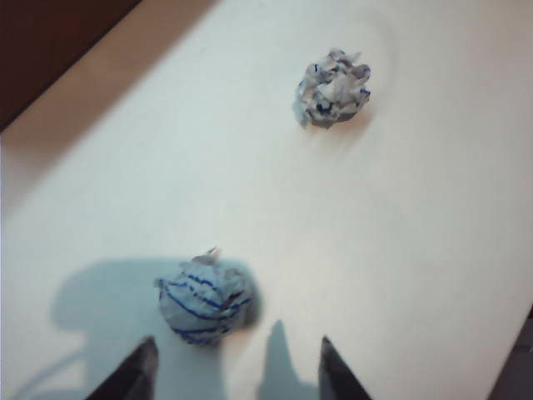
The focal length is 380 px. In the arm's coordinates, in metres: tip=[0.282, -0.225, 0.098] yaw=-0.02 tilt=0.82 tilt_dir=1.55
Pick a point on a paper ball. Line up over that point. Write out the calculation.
Paper ball: pixel (202, 298)
Going straight down, the gripper lands at: (249, 341)
Error right in the picture ≈ -0.016 m
Error up in the picture ≈ 0.015 m
Picture right, in the arm's axes = (cos(yaw), sin(yaw)) = (cos(-0.02), sin(-0.02)) = (1.000, -0.020)
Picture up, in the arm's axes = (-sin(yaw), cos(yaw)) = (0.020, 1.000)
Move = error right × picture right + error up × picture up = -0.016 × (1.000, -0.020) + 0.015 × (0.020, 1.000) = (-0.016, 0.015) m
Goal = tip + move = (0.282, -0.225) + (-0.016, 0.015) = (0.266, -0.210) m
Length of the move = √((-0.016)² + 0.015²) = 0.022 m
Lined up before moving (within 0.02 m)? 0.022 ≥ 0.02, so no
